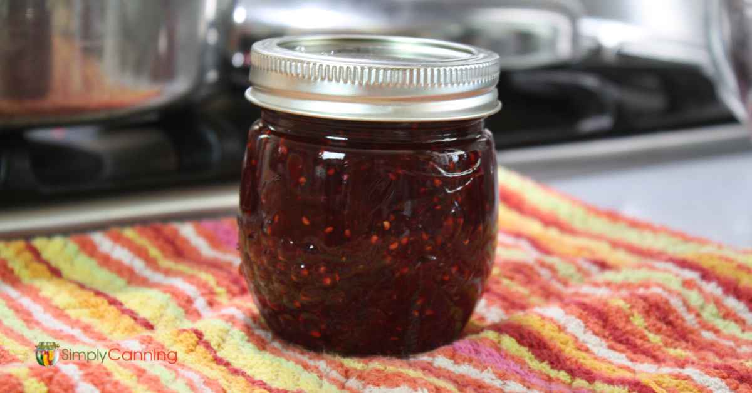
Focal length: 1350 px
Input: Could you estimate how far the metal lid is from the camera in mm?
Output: 390mm
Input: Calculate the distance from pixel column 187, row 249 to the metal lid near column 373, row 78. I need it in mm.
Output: 150mm
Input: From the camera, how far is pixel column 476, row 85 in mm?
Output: 406mm
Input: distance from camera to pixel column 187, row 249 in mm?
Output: 510mm
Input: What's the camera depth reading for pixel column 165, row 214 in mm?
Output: 527mm
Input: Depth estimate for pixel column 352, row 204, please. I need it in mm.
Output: 393mm
